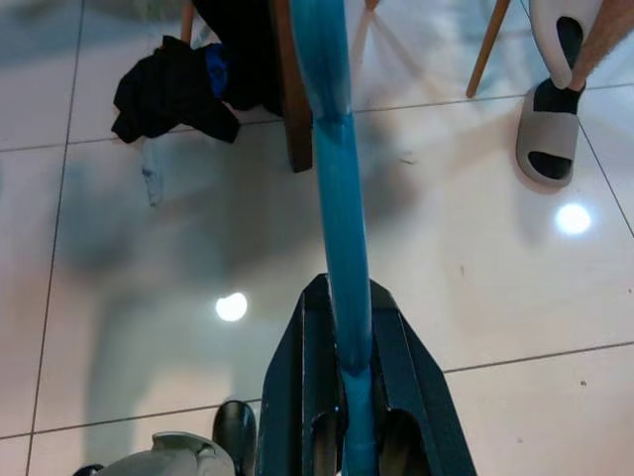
From where this photo was taken, how far away is the surface at 164,436? In cm, please.
Answer: approx. 35.6 centimetres
What's the distance to the surface at 265,108 from the camera position? In cm, please.
Answer: approx. 91.7 centimetres
Find the real distance, not the image one, between the surface at 164,436 and the surface at 89,198. In cm, please.
Answer: approx. 66.2 centimetres
For this image, determine the depth of the surface at 283,187. In cm, please.
Answer: approx. 87.1 centimetres
Does the camera see the surface at 40,20 at a greater distance than the surface at 89,198?
Answer: yes
Seen from the camera, which is farther off, the surface at 131,157 or the surface at 89,19?
Answer: the surface at 89,19
